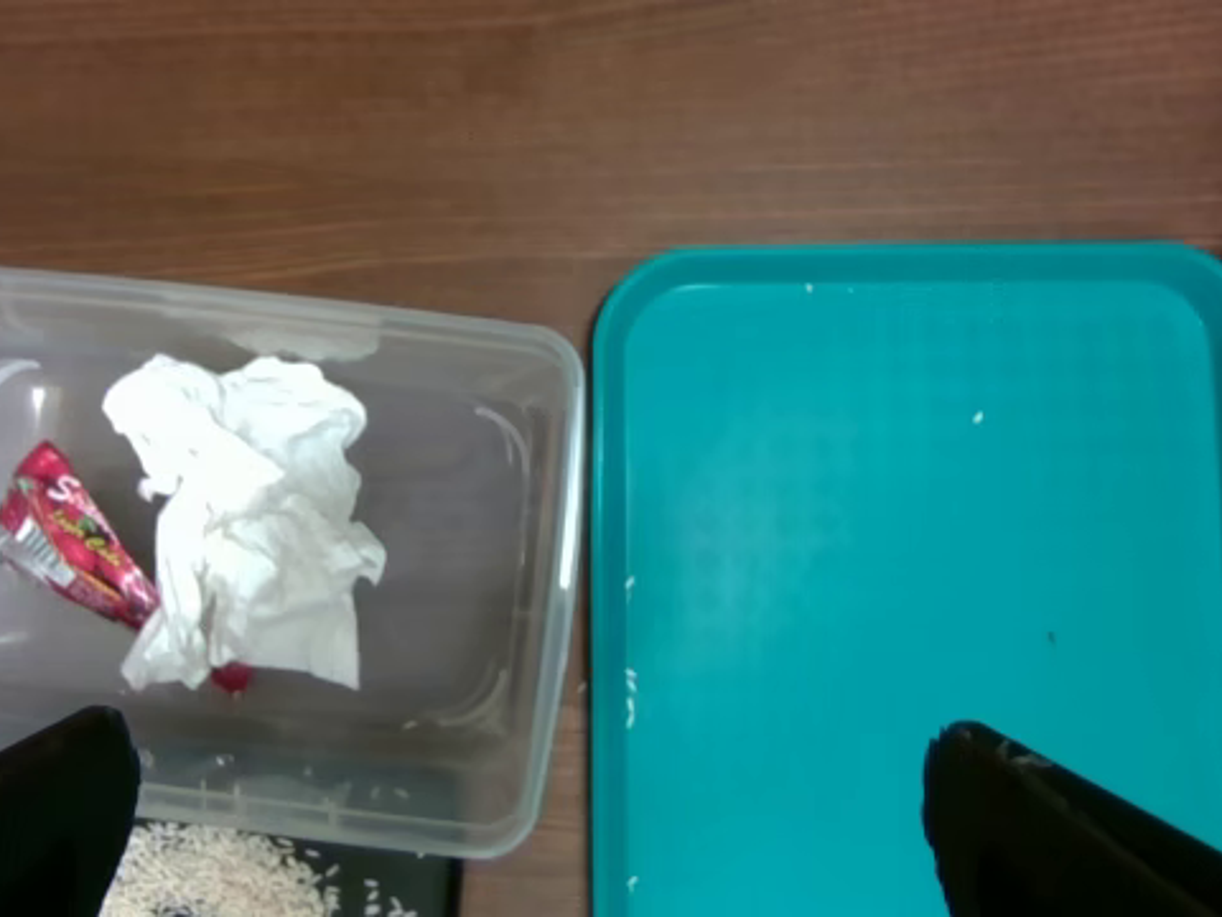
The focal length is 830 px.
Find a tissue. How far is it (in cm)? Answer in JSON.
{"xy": [240, 434], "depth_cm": 35.2}
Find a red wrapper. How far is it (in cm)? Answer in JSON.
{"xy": [59, 546], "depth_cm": 35.3}
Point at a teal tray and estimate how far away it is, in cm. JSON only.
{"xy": [935, 444], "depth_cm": 38.4}
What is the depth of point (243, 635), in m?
0.334
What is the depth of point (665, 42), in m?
0.411
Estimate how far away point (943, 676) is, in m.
0.374
